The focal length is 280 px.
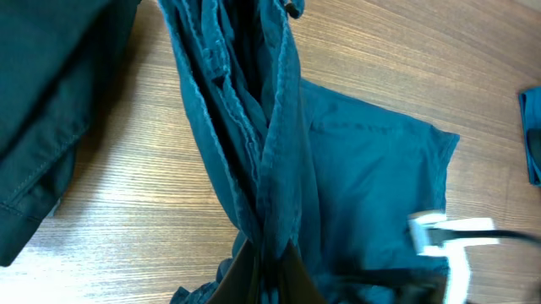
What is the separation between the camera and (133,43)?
0.268 m

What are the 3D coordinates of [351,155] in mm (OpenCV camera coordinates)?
(101, 4, 348)

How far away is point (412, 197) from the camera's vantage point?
0.374m

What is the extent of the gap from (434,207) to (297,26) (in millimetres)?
310

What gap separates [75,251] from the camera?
0.809ft

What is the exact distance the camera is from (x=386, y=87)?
0.369m

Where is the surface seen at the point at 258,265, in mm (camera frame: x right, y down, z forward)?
(-4, 30, 73)

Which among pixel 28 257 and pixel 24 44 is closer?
pixel 24 44

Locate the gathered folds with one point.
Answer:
(254,127)

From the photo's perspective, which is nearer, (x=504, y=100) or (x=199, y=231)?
(x=199, y=231)

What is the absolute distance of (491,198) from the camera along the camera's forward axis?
43.3 centimetres

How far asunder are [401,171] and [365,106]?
0.334 ft

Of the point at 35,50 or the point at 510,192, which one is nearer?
the point at 35,50

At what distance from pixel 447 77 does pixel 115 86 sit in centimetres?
44.2

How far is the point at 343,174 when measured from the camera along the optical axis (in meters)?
0.342

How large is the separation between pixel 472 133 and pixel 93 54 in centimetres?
49.9

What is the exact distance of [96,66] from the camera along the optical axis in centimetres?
20.9

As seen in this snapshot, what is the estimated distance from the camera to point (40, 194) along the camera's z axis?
19.8cm
